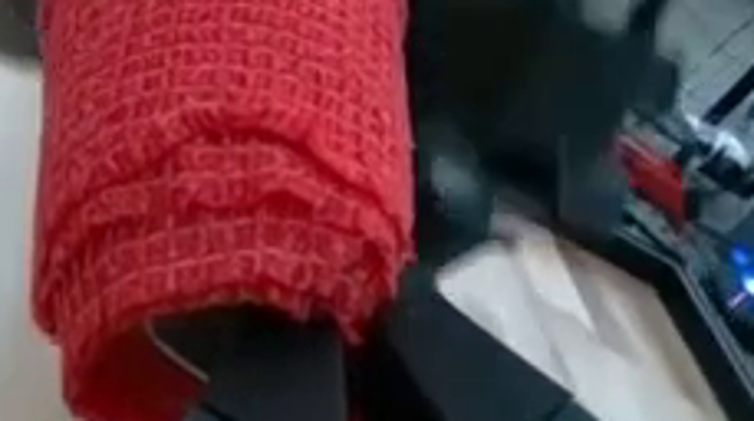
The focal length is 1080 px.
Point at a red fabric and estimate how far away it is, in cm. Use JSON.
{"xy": [222, 175], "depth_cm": 10.0}
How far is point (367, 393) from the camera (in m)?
0.085
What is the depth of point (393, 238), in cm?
10.2
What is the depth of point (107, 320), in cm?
9.7
